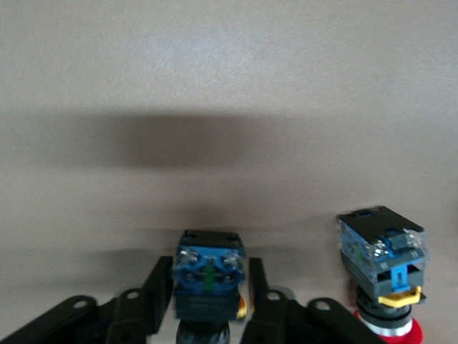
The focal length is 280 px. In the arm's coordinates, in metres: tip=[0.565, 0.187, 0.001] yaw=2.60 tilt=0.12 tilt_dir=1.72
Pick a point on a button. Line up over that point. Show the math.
Button: at (209, 275)
Going straight down, the gripper lands at: (212, 274)
Gap right in the picture: about -0.002 m
Gap up in the picture: about 0.014 m
Picture right, in the arm's axes = (cos(yaw), sin(yaw)) = (cos(2.60), sin(2.60)) = (-0.857, 0.516)
Picture up, in the arm's axes = (-sin(yaw), cos(yaw)) = (-0.516, -0.857)
Move = gap right * picture right + gap up * picture up = -0.002 * (-0.857, 0.516) + 0.014 * (-0.516, -0.857) = (-0.006, -0.013) m
Goal = tip + move = (0.565, 0.187) + (-0.006, -0.013) = (0.559, 0.174) m
Distance to move = sqrt((-0.006)^2 + (-0.013)^2) = 0.014 m
Lined up to begin with (within 0.02 m)? 0.014 < 0.02, so yes
